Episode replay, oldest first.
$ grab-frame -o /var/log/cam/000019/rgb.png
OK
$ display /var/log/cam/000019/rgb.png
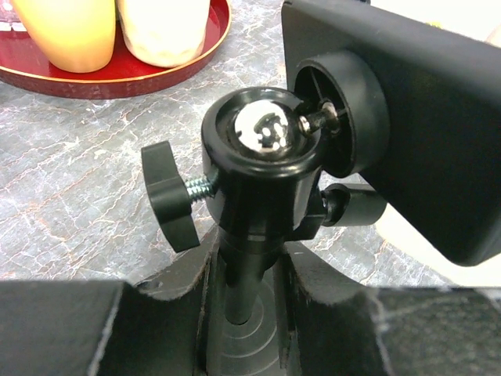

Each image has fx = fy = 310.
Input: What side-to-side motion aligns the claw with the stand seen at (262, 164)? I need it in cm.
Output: 0.3 cm right, more or less.
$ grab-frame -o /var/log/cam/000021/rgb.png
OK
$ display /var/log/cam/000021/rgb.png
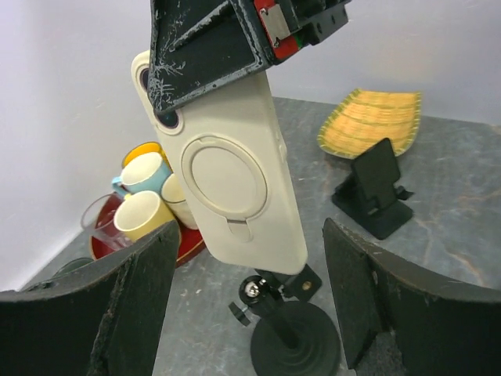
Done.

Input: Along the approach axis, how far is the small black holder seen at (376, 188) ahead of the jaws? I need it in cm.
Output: Roughly 18.3 cm.
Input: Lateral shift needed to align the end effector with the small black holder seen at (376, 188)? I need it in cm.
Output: From here, 16.5 cm right.
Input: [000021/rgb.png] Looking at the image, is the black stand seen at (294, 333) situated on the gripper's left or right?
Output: I'd say right.
